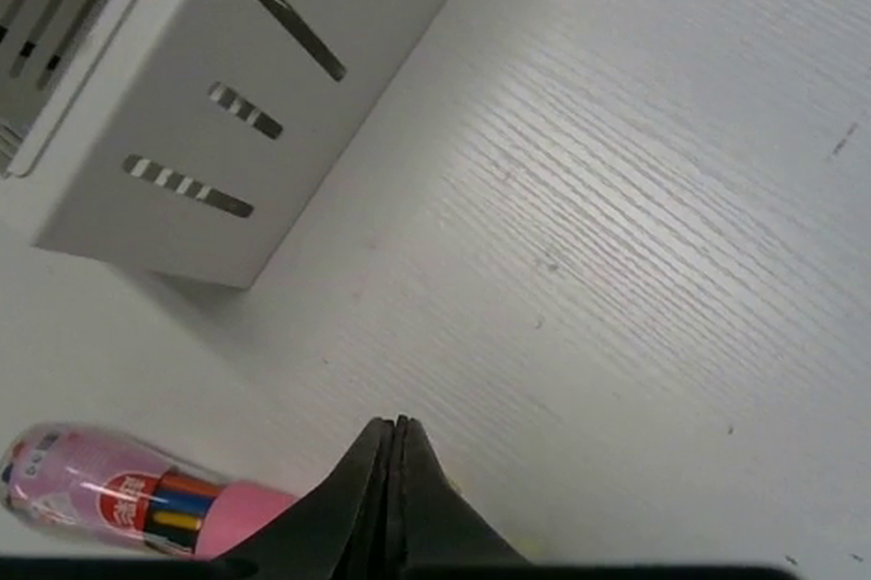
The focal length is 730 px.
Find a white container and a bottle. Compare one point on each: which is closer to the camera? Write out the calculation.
White container: pixel (142, 77), depth ≈ 19.1 cm
Bottle: pixel (97, 484), depth ≈ 28.9 cm
Compare the depths: 19.1 < 28.9
Closer: white container
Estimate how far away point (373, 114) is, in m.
0.308
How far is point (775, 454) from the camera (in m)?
0.268
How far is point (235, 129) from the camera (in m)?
0.238
